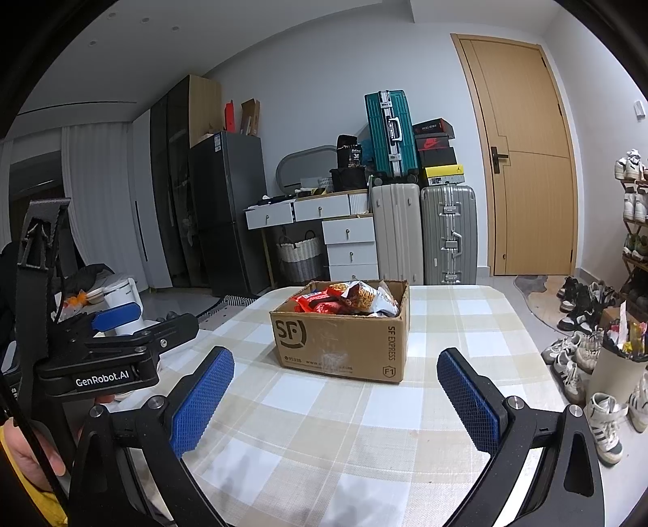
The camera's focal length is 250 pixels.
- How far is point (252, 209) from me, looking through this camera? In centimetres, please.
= 172.0
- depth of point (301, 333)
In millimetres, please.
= 357
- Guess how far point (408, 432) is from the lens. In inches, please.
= 10.0
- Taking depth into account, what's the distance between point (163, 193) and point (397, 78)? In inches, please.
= 100.7
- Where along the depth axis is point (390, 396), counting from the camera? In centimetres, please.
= 32.1
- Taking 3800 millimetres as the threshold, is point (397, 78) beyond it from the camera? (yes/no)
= No.
